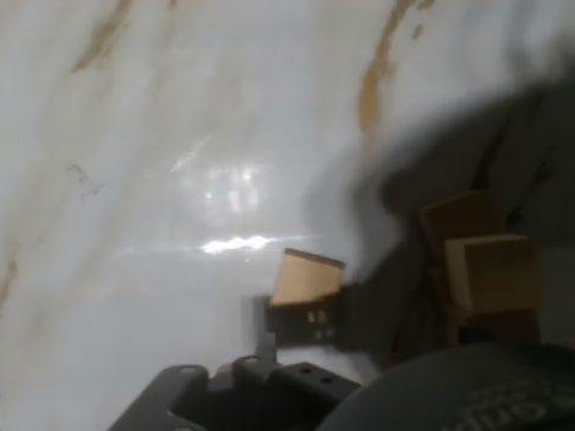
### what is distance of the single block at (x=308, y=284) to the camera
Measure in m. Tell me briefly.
The depth of the single block at (x=308, y=284) is 0.261m.

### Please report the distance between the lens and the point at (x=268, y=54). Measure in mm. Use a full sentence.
From where the picture was taken, the point at (x=268, y=54) is about 289mm away.

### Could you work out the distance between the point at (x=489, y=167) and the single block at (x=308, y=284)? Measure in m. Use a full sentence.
The direct distance between the point at (x=489, y=167) and the single block at (x=308, y=284) works out to 0.116m.

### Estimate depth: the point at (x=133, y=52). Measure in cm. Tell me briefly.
Measured from the camera, the point at (x=133, y=52) is 29.0cm away.

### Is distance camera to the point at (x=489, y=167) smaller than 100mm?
no

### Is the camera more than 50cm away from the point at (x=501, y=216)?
no

